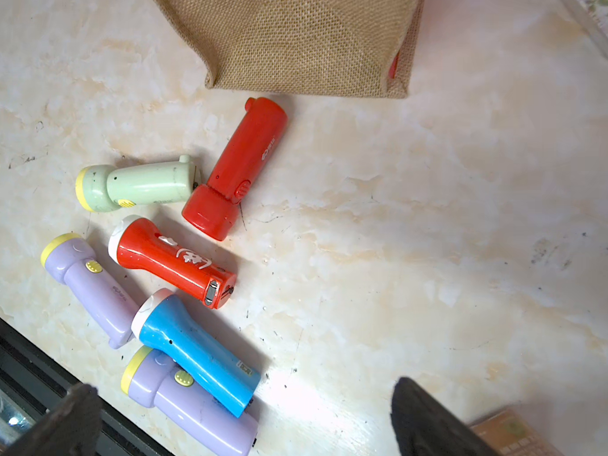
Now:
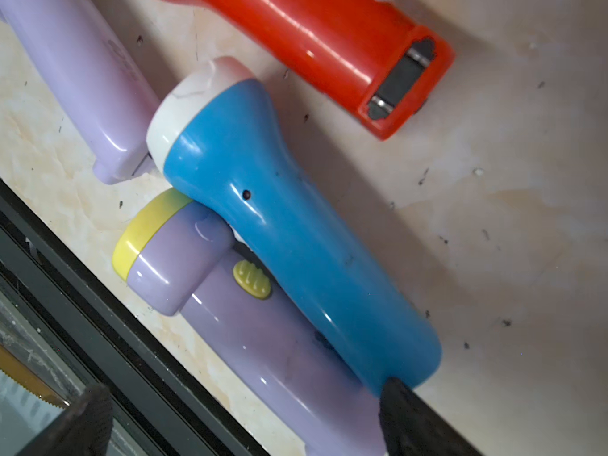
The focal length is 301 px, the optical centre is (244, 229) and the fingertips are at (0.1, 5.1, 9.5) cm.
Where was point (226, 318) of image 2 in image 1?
[173, 399]
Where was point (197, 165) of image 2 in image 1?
[152, 334]
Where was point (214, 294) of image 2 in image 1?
[167, 389]
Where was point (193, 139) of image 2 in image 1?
[149, 324]
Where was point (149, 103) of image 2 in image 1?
[133, 310]
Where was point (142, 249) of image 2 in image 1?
[133, 376]
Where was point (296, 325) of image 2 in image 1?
[203, 394]
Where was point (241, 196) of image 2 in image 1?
[170, 343]
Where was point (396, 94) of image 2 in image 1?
[211, 296]
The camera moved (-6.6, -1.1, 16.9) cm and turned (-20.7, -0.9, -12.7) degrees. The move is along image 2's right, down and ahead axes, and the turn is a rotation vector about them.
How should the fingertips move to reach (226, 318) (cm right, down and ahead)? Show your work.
In image 1: (173, 399)
Lens distortion: small
Without the rotation = (173, 399) rotated by (20.7, 0.9, 12.7) degrees = (165, 260)
Disparity in x = 165 - 226 = -61 px
Pixels from centre = 165 - 244 = -79 px
Depth = (focal length * move right - pixels from centre * move ahead) / disparity = (301 * (-6.6) - (-79) * 16.9) / (-61) = (-1986.6 - (-1335.1)) / (-61) = -651.5 / (-61) = 10.7 cm
Right of the camera ~ -0.6 cm
Down from the camera ~ 3.0 cm
From the fingertips = (right, down, depth) - fingertips = (-0.6, 3.0, 10.7) - (0.1, 5.1, 9.5) = (-0.7, -2.1, 1.2) cm
Between the fingers? no
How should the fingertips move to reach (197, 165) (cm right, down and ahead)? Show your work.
In image 1: (152, 334)
Lens distortion: small
Without the rotation = (152, 334) rotated by (20.7, 0.9, 12.7) degrees = (153, 201)
Disparity in x = 153 - 197 = -44 px
Pixels from centre = 153 - 244 = -91 px
Depth = (focal length * move right - pixels from centre * move ahead) / disparity = (301 * (-6.6) - (-91) * 16.9) / (-44) = (-1986.6 - (-1537.9)) / (-44) = -448.7 / (-44) = 10.2 cm
Right of the camera ~ -1.6 cm
Down from the camera ~ -2.0 cm
From the fingertips = (right, down, depth) - fingertips = (-1.6, -2.0, 10.2) - (0.1, 5.1, 9.5) = (-1.7, -7.1, 0.7) cm
Between the fingers? no
